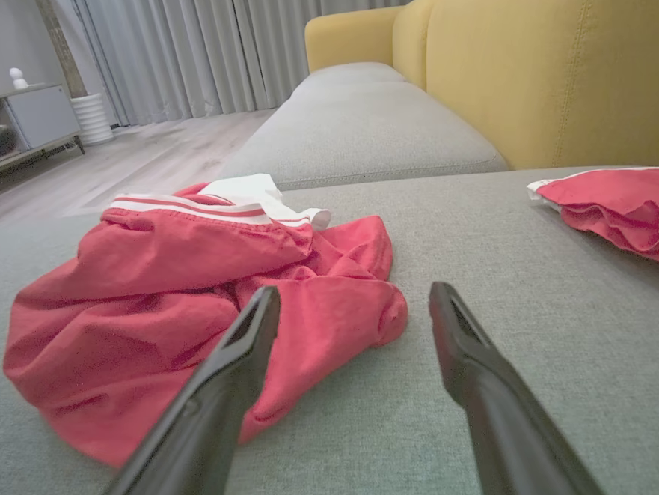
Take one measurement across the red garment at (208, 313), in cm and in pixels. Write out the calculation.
Physical size ≈ 20.2 cm
Edge pixels: (5, 353), (385, 280)
Size in pixels = √((385 - 5)² + (353 - 280)²) = 387 px
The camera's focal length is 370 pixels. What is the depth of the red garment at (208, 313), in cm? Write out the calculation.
Distance from the camera = focal length · physical size / size in pixels = 370 · 20.2 / 387 = 19.3 cm
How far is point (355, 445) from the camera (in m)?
0.18
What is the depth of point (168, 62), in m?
3.39
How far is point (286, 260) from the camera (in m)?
0.22
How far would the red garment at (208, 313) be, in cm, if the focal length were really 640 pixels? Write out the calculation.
Distance from the camera = focal length · physical size / size in pixels = 640 · 20.2 / 387 = 33.4 cm
